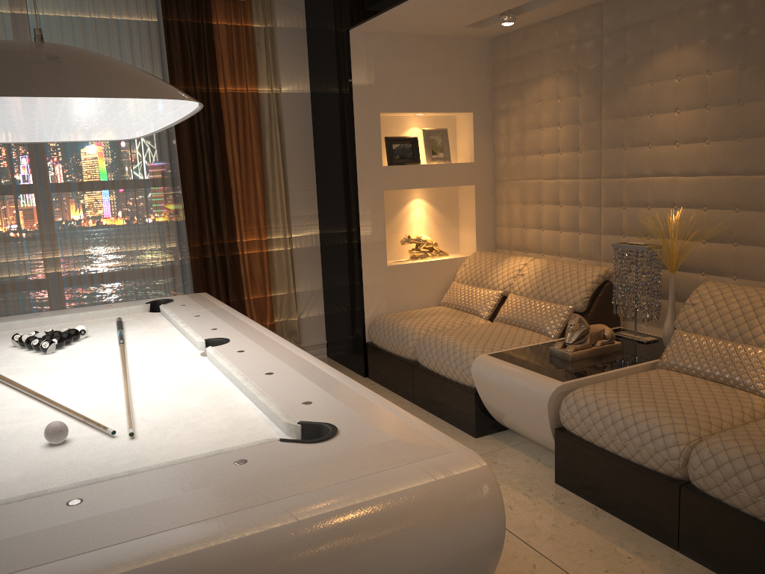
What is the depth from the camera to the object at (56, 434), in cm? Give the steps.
Edge pixels: (44, 432), (68, 432)
Actual size parallel to the image plane ≈ 6.2 cm
Apparent size = 68 - 44 = 24 px
Focal length ≈ 660 px
Depth = focal length · actual size / apparent size = 660 · 6.2 / 24 = 170.5 cm
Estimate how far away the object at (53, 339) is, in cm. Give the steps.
Edge pixels: (11, 339), (87, 330)
Actual size parallel to the image plane ≈ 31.8 cm
Apparent size = √((87 - 11)² + (339 - 330)²) = 77 px
Depth = focal length · actual size / apparent size = 660 · 31.8 / 77 = 272.6 cm
